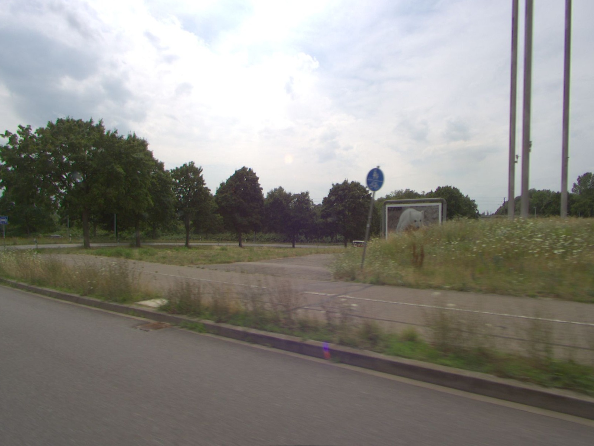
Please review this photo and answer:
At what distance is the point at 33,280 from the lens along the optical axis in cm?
1024

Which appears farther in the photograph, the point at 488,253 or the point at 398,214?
the point at 398,214

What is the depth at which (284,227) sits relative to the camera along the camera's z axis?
6698cm

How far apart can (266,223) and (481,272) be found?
2315 inches

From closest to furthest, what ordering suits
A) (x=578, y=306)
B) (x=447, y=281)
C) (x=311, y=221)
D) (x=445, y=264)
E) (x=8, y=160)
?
1. (x=578, y=306)
2. (x=447, y=281)
3. (x=445, y=264)
4. (x=8, y=160)
5. (x=311, y=221)

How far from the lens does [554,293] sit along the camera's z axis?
22.2ft

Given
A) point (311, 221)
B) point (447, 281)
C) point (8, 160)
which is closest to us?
point (447, 281)

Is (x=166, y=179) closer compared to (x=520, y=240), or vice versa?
(x=520, y=240)

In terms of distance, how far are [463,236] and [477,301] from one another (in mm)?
8185

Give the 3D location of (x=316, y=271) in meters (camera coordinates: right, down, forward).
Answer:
(0.61, 1.47, 11.49)

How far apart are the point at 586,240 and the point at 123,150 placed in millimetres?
37384

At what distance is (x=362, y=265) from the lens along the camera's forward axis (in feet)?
32.4

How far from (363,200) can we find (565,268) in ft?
206

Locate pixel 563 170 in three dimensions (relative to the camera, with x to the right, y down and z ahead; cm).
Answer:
(1411, -266, 1913)

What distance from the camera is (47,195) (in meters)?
32.8

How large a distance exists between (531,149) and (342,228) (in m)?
55.0

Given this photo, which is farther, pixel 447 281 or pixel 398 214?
pixel 398 214

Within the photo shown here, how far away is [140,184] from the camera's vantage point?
3767cm

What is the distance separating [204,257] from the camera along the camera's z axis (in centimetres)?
1676

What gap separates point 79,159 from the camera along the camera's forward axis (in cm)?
3392

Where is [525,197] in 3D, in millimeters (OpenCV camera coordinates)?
(9412, -996, 14857)

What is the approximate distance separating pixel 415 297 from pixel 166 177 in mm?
45567

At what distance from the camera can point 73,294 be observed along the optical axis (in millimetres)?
8281
